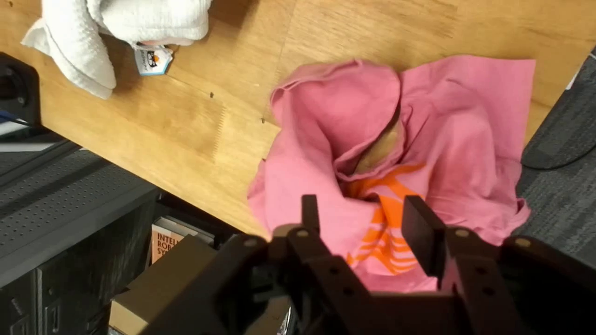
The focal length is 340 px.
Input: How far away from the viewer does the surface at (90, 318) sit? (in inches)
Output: 57.6in
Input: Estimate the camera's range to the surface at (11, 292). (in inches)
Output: 37.5in
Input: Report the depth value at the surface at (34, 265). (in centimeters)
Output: 97.7cm
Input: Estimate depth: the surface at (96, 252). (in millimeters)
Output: 1285mm
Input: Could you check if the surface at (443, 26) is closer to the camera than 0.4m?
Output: yep
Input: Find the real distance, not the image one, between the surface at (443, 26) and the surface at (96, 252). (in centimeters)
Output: 140.8cm
